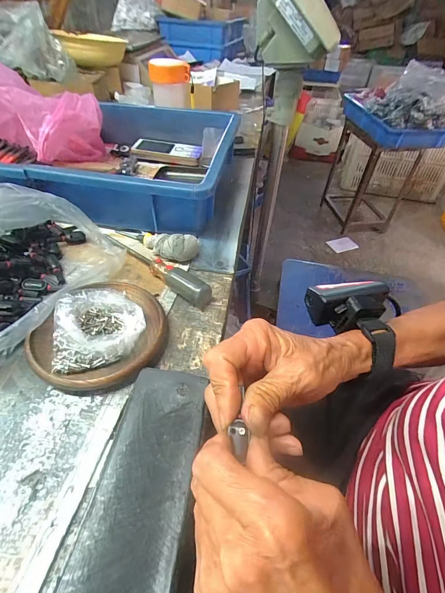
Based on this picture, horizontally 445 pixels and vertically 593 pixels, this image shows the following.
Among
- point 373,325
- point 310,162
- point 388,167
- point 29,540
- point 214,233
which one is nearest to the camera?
point 29,540

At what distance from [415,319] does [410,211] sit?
1810 mm

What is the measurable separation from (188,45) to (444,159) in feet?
4.568

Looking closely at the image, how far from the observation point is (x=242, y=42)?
1.414 m

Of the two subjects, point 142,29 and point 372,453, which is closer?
point 372,453

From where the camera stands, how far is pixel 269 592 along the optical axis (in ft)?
0.378

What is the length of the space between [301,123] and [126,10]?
49.18 inches

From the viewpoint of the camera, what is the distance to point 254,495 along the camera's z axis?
0.125 meters

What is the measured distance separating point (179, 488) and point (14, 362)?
0.587 ft

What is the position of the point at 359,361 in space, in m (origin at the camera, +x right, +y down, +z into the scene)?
(0.108, 0.051, 0.244)

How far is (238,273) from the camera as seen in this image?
1048 millimetres

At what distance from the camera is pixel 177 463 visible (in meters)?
0.207

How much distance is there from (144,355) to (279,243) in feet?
4.241

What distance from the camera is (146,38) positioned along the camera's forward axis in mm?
1285

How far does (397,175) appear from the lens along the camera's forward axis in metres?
1.743

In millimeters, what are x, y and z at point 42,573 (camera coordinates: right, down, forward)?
(-100, 154, 172)

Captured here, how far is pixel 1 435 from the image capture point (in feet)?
0.741

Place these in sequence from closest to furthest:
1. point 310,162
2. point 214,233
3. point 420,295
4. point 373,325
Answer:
1. point 373,325
2. point 214,233
3. point 420,295
4. point 310,162

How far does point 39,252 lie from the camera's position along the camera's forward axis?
1.121 ft

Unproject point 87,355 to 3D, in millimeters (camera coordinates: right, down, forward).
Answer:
(-112, 49, 256)

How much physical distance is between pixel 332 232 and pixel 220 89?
102.5cm

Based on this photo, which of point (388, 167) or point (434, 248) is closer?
point (434, 248)

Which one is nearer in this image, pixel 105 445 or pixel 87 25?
pixel 105 445
